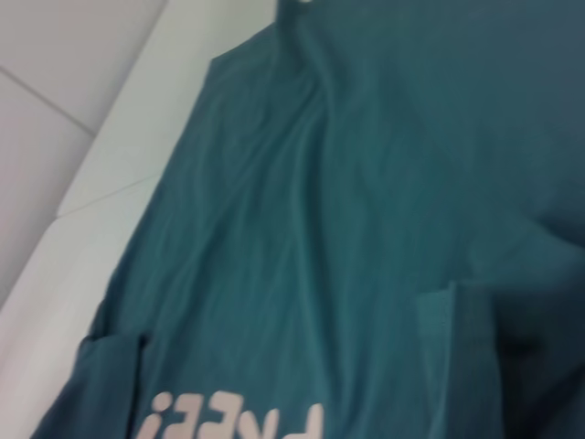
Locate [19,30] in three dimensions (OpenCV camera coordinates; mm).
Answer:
(-469, -324, 944)

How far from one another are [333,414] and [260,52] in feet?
1.51

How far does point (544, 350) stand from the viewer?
232 millimetres

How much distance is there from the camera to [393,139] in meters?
0.38

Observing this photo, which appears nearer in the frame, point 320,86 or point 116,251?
point 320,86

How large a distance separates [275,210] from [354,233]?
0.318 feet

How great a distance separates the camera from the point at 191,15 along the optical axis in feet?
3.17

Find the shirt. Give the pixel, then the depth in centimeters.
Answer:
(366, 183), 37.6 centimeters

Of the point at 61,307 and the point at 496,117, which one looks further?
the point at 61,307

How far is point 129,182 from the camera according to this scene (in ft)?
2.43

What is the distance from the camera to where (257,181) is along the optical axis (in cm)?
48.1

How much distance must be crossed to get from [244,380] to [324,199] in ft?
0.45

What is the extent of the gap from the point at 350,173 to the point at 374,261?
86mm

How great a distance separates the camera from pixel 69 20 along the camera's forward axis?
100.4cm

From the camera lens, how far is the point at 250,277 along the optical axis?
0.41m

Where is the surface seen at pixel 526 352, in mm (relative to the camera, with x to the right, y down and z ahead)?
(97, 55, 237)

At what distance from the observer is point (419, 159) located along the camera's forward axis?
1.161 ft

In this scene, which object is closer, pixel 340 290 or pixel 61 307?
pixel 340 290
